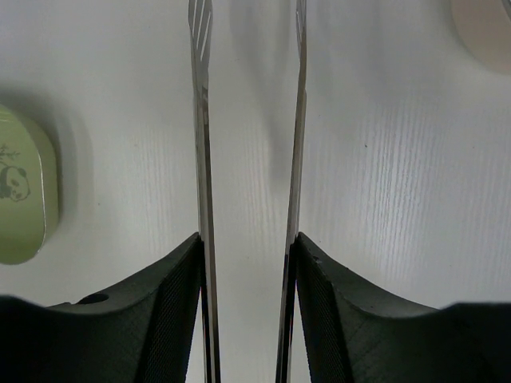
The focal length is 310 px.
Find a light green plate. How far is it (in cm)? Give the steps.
Pixel: (29, 199)
Edge pixels: (29, 120), (29, 258)
Apparent size = 258 - 120 = 138 px
Actual size ≈ 12.2 cm
Depth = focal length · actual size / apparent size = 310 · 12.2 / 138 = 27.4 cm
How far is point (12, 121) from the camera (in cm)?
27.3
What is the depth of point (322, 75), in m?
0.226
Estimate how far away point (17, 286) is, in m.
0.328
